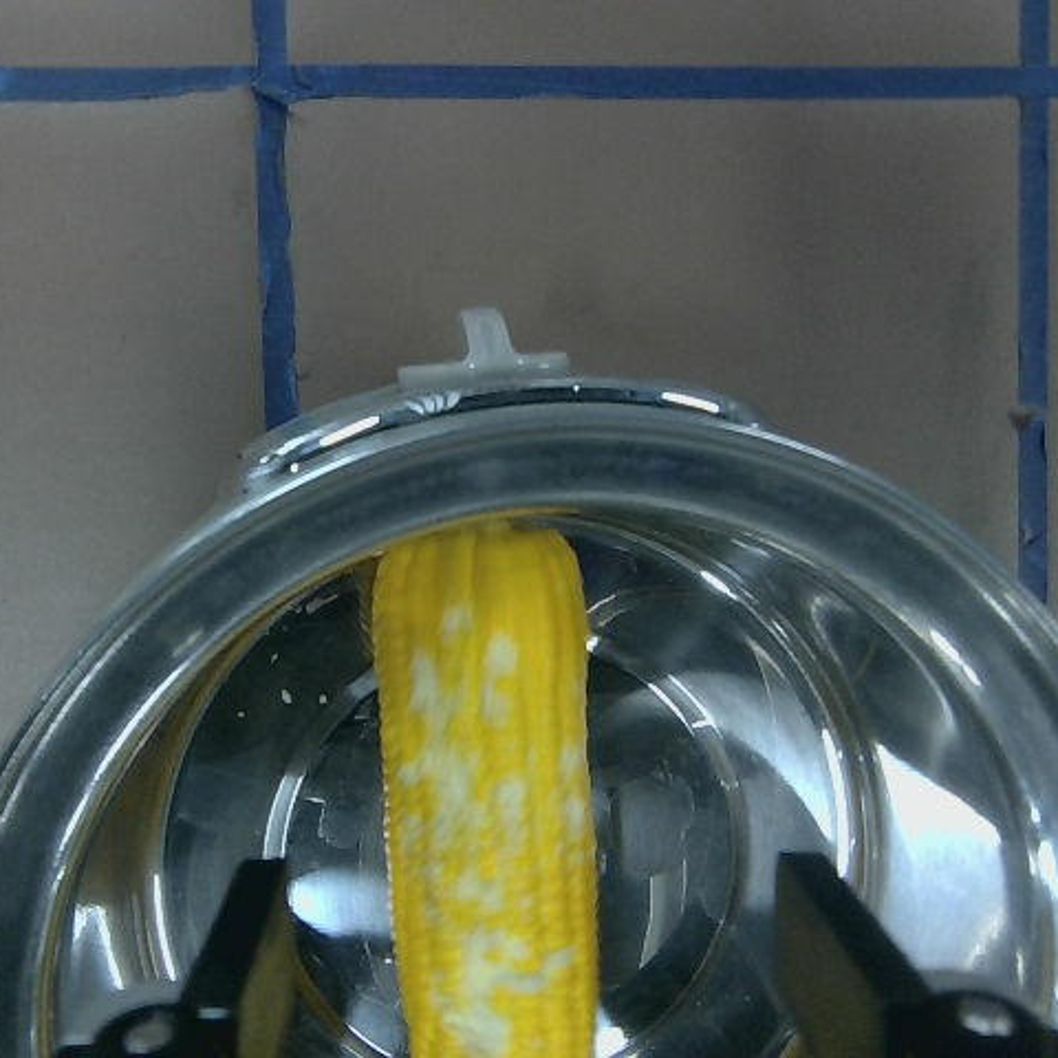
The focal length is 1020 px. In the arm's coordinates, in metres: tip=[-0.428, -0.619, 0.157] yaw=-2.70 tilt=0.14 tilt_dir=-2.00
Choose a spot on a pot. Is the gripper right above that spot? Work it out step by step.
Pot: pixel (823, 677)
Where the gripper would land: (476, 789)
Gap right in the image ~ 0.089 m
Gap up in the image ~ 0.018 m
Image right, in the arm's axes = (cos(yaw), sin(yaw)) = (cos(-2.70), sin(-2.70)) = (-0.904, -0.427)
Image up, in the arm's axes = (-sin(yaw), cos(yaw)) = (0.427, -0.904)
Move = gap right * image right + gap up * image up = 0.089 * (-0.904, -0.427) + 0.018 * (0.427, -0.904) = (-0.073, -0.054) m
New position = tip + move = (-0.428, -0.619) + (-0.073, -0.054) = (-0.501, -0.673) m
Length of the move = sqrt((-0.073)**2 + (-0.054)**2) = 0.091 m
Lined up (within 0.02 m)? 0.091 >= 0.02, so no
